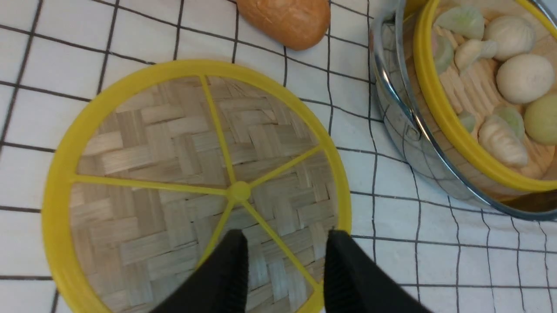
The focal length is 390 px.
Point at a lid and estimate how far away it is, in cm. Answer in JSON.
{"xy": [196, 173], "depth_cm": 25.5}
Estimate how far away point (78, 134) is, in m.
0.245
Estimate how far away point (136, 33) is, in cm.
29.8
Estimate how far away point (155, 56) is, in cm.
30.0
